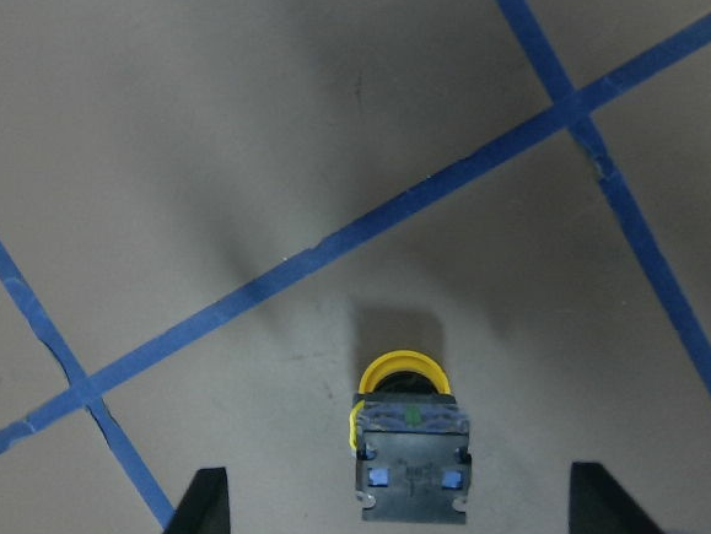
1. i need the depth for the yellow button at pixel (407, 436)
The yellow button at pixel (407, 436) sits about 6.9 in away.
2. Kindly provide the distance between the yellow button at pixel (407, 436) and pixel (256, 254).
4.2 in or so.
3. Say how far pixel (260, 215) is from pixel (208, 309).
About 1.9 in, straight-line.
